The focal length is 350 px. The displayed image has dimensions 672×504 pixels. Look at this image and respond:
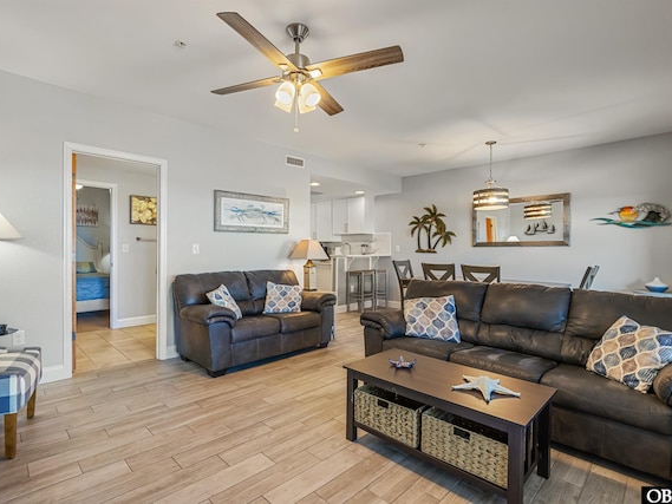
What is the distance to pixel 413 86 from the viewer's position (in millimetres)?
3141

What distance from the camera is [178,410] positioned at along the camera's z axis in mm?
2630

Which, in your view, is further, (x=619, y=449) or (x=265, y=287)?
(x=265, y=287)

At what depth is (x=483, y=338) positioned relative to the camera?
9.96 ft

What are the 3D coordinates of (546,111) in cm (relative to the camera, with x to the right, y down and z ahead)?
(218, -146, 377)

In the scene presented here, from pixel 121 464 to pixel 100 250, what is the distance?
604 centimetres

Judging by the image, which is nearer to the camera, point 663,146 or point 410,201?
point 663,146

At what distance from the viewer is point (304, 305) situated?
428 cm

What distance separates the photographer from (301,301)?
431 cm

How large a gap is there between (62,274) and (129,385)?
3.90 feet

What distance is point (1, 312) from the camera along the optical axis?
9.34 ft

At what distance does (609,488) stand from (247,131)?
439cm

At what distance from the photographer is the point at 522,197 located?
5664 mm

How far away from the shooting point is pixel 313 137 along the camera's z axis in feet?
14.9

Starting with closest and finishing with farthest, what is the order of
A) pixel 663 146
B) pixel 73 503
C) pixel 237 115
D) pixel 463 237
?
pixel 73 503 < pixel 237 115 < pixel 663 146 < pixel 463 237

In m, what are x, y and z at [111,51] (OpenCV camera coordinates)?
(-1.64, -1.47, 2.52)

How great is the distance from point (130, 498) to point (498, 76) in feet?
12.4

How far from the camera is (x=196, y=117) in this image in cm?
384

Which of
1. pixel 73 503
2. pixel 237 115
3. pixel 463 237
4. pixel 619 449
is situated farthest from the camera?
pixel 463 237

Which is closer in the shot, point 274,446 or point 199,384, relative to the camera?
point 274,446

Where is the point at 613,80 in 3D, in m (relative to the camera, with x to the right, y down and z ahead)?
(2.34, -1.45, 3.09)

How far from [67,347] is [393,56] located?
3639 mm

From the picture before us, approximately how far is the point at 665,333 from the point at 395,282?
527 centimetres
